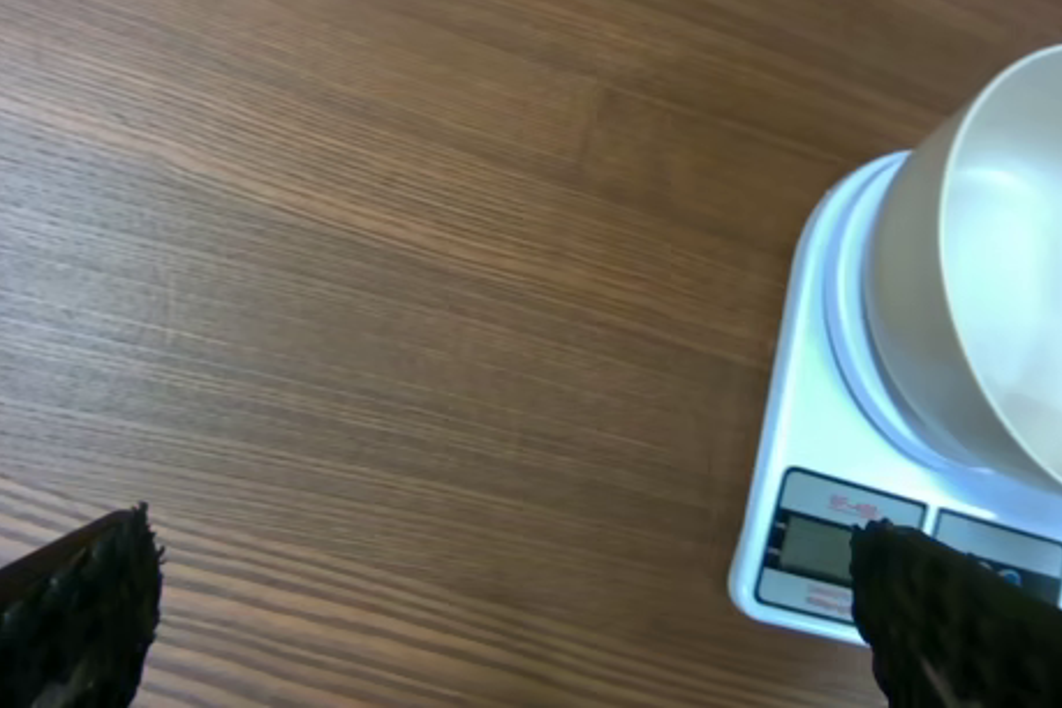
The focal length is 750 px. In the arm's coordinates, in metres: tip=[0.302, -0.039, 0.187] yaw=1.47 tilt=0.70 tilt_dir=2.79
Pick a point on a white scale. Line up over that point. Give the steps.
White scale: pixel (850, 473)
Going straight down, the gripper lands at: (413, 491)
Offset right in the picture ≈ 0.173 m
Offset up in the picture ≈ 0.007 m
Picture right, in the arm's axes = (cos(yaw), sin(yaw)) = (cos(1.47), sin(1.47)) = (0.101, 0.995)
Picture up, in the arm's axes = (-sin(yaw), cos(yaw)) = (-0.995, 0.101)
Move = offset right × picture right + offset up × picture up = 0.173 × (0.101, 0.995) + 0.007 × (-0.995, 0.101) = (0.011, 0.173) m
Goal = tip + move = (0.302, -0.039) + (0.011, 0.173) = (0.313, 0.134) m
Distance to move = √(0.011² + 0.173²) = 0.173 m
Lined up already (within 0.02 m)? 0.173 ≥ 0.02, so no
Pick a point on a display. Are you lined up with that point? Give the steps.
Display: pixel (817, 542)
Going straight down, the gripper lands at: (413, 491)
Offset right in the picture ≈ 0.159 m
Offset up in the picture ≈ -0.019 m
Picture right, in the arm's axes = (cos(yaw), sin(yaw)) = (cos(1.47), sin(1.47)) = (0.101, 0.995)
Picture up, in the arm's axes = (-sin(yaw), cos(yaw)) = (-0.995, 0.101)
Move = offset right × picture right + offset up × picture up = 0.159 × (0.101, 0.995) + (-0.019) × (-0.995, 0.101) = (0.035, 0.156) m
Goal = tip + move = (0.302, -0.039) + (0.035, 0.156) = (0.337, 0.117) m
Distance to move = √(0.035² + 0.156²) = 0.160 m
Lined up (within 0.02 m)? 0.160 ≥ 0.02, so no
